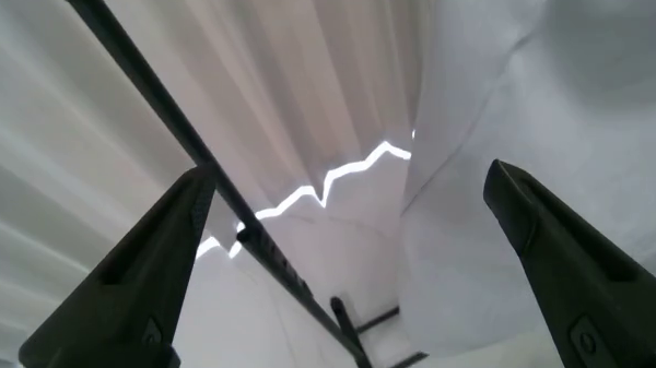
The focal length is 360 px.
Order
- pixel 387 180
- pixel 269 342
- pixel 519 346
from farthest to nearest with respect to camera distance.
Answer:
pixel 387 180 → pixel 269 342 → pixel 519 346

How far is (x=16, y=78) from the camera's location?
2.696 ft

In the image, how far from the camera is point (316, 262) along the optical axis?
1.272 m

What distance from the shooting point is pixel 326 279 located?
122.4 centimetres

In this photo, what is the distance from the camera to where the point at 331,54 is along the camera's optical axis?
1.117 m

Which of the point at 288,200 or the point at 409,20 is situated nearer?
the point at 409,20

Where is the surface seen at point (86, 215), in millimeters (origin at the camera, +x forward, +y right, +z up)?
(1175, -814, -107)

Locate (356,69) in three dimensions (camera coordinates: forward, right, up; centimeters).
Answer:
(119.6, 9.9, 38.8)

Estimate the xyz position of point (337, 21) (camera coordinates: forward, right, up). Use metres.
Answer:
(1.053, 0.029, 0.487)

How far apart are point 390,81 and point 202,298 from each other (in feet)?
3.430

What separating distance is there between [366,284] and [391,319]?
5.50 inches

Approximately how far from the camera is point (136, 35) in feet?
2.894

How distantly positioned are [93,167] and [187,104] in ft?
1.133

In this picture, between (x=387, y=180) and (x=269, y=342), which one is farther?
(x=387, y=180)

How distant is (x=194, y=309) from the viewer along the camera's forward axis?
128.0cm

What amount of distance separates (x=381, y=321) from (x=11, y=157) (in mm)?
1160

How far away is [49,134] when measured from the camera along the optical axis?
3.090ft

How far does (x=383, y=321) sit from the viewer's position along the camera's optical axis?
1.089 meters

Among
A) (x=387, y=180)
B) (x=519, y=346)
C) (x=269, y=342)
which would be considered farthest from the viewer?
(x=387, y=180)

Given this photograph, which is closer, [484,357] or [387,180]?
[484,357]

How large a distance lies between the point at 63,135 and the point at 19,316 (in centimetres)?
72.9

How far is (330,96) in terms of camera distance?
1.227m

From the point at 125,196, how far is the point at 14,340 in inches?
28.00
